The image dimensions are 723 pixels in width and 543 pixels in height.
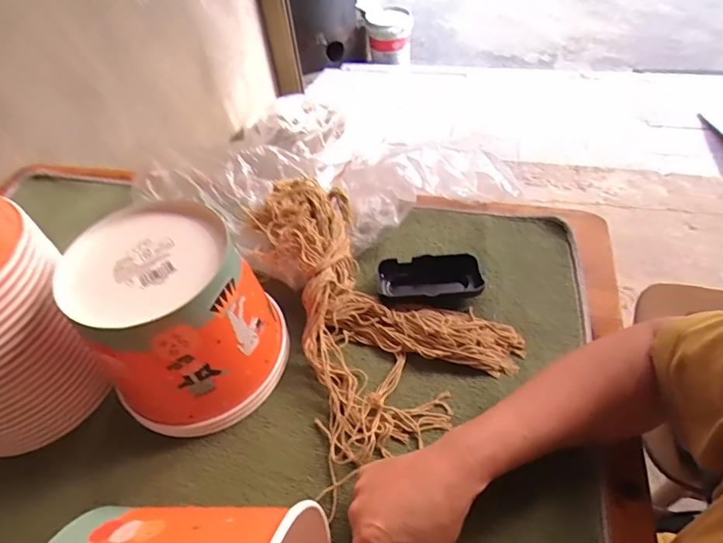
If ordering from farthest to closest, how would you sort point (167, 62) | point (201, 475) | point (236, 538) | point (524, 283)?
1. point (167, 62)
2. point (524, 283)
3. point (201, 475)
4. point (236, 538)

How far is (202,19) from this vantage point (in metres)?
1.17

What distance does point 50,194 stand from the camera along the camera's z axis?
651mm

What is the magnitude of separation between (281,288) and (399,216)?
0.16 metres

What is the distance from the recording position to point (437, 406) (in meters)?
0.42

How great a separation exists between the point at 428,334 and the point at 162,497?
0.888ft

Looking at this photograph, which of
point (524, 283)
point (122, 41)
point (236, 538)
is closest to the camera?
point (236, 538)

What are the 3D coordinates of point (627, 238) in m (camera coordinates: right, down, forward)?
(0.825, -0.102, 1.431)

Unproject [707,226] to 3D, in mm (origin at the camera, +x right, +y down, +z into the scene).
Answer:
(1115, -144, 1487)

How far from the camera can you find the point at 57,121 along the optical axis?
821 millimetres

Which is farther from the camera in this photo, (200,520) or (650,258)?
(650,258)

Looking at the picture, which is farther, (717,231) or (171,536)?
(717,231)

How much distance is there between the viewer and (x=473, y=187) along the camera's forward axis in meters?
0.58

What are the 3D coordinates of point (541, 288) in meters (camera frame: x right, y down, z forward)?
(0.193, 0.018, 0.496)

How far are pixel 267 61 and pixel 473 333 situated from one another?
1.37 meters

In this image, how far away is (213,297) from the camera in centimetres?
34.3

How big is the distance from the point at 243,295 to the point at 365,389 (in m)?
0.14

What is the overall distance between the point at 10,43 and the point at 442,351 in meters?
0.82

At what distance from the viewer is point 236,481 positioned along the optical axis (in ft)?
1.27

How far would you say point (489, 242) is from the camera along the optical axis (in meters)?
0.53

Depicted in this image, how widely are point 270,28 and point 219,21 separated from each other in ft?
1.04

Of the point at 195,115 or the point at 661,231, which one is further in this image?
the point at 661,231

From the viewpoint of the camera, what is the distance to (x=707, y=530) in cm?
26.0
